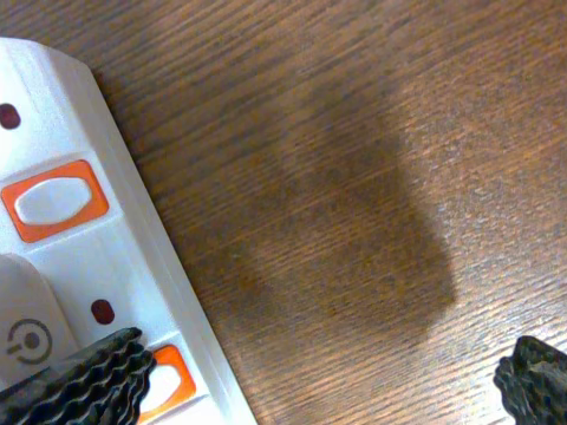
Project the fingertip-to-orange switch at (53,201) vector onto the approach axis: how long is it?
0.7 inches forward.
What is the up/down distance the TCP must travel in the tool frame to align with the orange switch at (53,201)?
1.3 inches up.
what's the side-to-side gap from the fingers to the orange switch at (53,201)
Roughly 2.8 inches left for the orange switch at (53,201).
